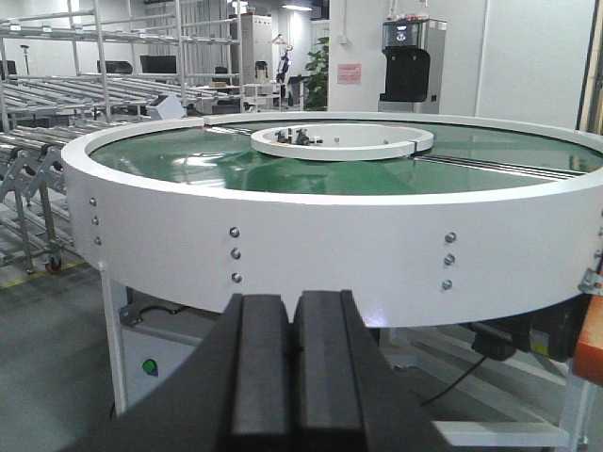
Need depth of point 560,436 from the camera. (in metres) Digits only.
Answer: 1.13
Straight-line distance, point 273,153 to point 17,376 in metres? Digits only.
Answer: 1.20
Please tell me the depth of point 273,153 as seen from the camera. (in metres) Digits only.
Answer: 1.34
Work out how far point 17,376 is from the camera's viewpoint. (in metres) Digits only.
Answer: 1.62
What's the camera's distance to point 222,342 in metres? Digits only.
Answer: 0.10
